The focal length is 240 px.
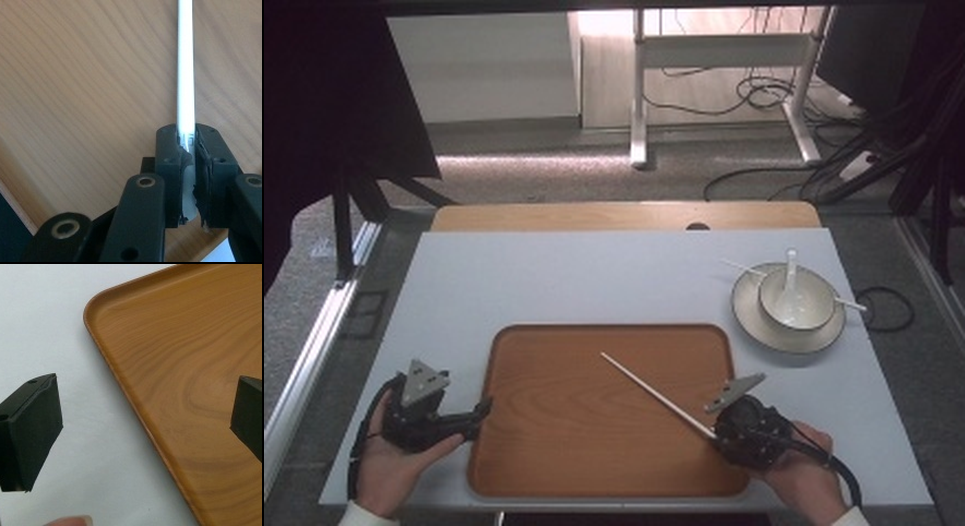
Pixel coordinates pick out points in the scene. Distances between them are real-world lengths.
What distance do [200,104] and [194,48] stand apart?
2.9 centimetres

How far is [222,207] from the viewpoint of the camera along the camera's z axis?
73 millimetres

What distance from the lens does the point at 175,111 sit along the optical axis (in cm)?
11.1

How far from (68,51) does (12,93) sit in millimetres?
35

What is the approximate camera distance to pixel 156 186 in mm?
69

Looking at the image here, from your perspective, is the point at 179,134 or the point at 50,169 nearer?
the point at 179,134

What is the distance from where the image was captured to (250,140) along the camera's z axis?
0.108m

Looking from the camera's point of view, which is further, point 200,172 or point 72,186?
point 72,186

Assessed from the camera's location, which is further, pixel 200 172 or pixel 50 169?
pixel 50 169

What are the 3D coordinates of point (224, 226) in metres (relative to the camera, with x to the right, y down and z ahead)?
(0.031, 0.031, 0.074)

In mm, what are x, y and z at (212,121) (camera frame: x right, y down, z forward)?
(40, -5, 112)

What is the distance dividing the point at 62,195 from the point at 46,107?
0.044m

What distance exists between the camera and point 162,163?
0.244 feet

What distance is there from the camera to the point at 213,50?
4.54 inches

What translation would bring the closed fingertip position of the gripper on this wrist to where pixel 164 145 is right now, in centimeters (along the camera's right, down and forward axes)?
(-1.3, -0.1, -2.7)

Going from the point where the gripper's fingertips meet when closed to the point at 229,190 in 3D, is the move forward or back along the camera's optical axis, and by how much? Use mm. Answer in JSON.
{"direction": "back", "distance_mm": 40}

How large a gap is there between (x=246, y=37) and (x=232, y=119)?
0.043 meters

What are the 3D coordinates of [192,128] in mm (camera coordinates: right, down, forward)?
(25, -1, 92)

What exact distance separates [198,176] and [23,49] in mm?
108

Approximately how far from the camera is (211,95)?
113 millimetres

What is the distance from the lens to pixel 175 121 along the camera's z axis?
4.18 inches

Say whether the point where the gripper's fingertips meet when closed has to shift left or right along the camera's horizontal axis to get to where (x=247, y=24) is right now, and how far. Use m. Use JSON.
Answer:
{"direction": "right", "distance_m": 0.034}

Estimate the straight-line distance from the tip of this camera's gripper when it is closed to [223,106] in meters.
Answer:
0.027

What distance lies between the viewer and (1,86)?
0.425ft

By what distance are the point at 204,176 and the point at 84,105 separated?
71 millimetres
